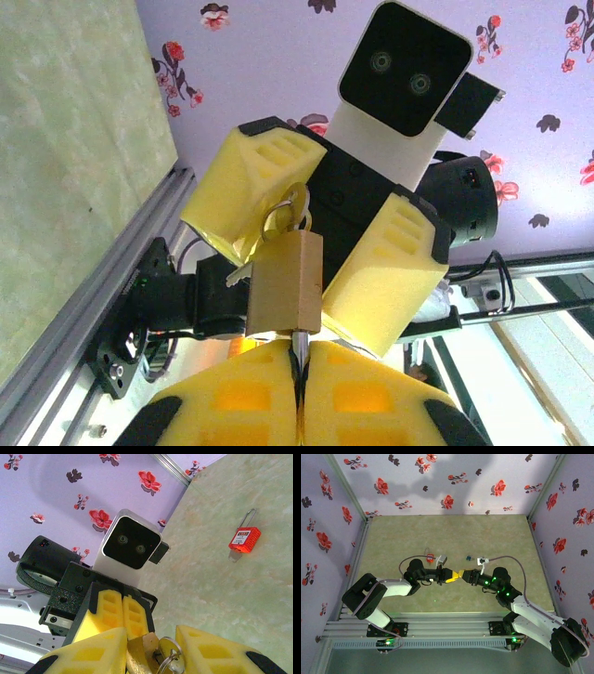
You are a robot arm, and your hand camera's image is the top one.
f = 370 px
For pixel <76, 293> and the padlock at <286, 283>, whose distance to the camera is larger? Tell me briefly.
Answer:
Farther: pixel <76, 293>
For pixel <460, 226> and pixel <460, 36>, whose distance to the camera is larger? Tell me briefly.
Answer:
Farther: pixel <460, 226>
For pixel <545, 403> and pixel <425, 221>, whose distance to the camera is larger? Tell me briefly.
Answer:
Farther: pixel <545, 403>
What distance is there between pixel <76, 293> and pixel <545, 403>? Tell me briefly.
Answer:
Estimated: 367.0 cm.
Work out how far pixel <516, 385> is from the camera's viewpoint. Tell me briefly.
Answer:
Maybe 318.1 cm.
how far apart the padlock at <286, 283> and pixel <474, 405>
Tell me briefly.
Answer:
390.5 cm or so.
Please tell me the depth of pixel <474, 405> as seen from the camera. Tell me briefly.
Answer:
Estimated at 325.1 cm.
